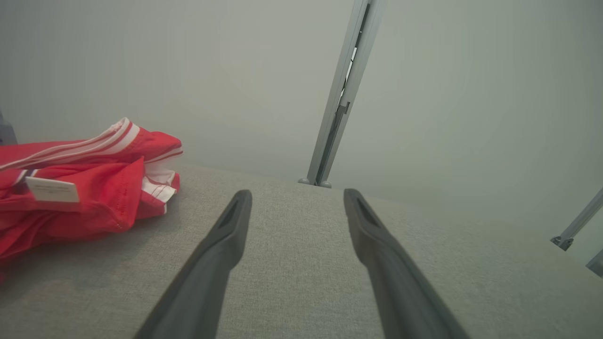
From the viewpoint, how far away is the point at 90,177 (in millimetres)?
195

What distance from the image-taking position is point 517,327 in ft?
0.80

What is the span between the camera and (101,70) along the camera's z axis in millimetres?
604

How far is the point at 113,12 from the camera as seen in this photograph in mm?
539

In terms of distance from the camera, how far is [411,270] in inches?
2.54

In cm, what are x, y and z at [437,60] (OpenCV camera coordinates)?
(36.0, -31.6, 59.3)

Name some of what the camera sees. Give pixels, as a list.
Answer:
- garment (80,188)

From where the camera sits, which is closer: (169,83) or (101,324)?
(101,324)

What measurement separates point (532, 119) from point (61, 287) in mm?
1044

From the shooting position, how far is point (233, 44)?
57.6 centimetres

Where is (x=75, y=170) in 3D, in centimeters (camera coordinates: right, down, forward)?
(-21.0, -0.9, 20.8)

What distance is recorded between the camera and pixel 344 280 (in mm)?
251

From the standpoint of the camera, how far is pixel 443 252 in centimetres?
33.9

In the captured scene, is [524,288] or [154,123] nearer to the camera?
[524,288]

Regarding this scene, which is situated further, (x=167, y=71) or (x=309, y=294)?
(x=167, y=71)

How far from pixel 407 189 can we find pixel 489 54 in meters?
0.43

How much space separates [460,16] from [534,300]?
24.54 inches

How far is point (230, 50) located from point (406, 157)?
59.7cm
